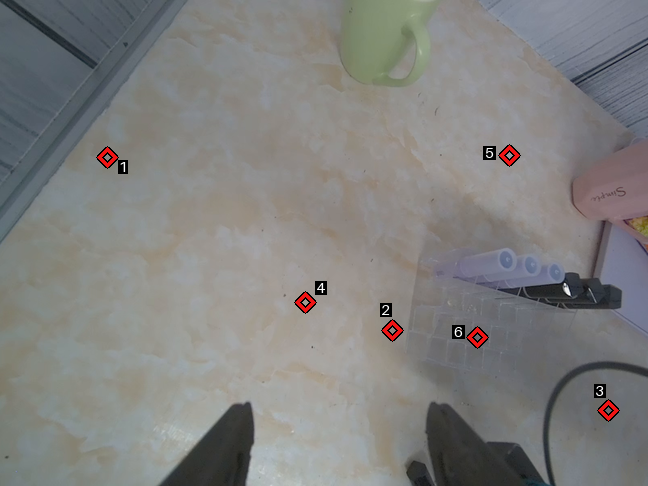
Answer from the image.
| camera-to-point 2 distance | 27 cm |
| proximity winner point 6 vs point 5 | point 6 |
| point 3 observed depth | 32 cm |
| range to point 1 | 24 cm |
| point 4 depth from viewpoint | 26 cm |
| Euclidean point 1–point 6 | 39 cm |
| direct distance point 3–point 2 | 31 cm |
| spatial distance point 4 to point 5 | 31 cm |
